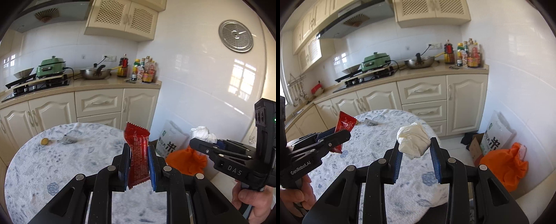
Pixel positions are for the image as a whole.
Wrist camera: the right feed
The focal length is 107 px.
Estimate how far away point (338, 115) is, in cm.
99.9
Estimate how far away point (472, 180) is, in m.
0.061
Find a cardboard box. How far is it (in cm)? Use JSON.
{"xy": [475, 146], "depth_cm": 83.8}
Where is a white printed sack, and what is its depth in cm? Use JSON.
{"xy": [495, 138], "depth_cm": 58.4}
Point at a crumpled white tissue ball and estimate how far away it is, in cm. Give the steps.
Position in the image: (414, 142)
Edge pixels: (407, 125), (419, 158)
Apparent span = sqrt((419 - 407)^2 + (158 - 125)^2) = 35 px
Physical span ≈ 3.2 cm
Distance = focal length * physical span / apparent span = 107 * 3.2 / 35 = 9.8 cm
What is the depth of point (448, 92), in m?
0.847
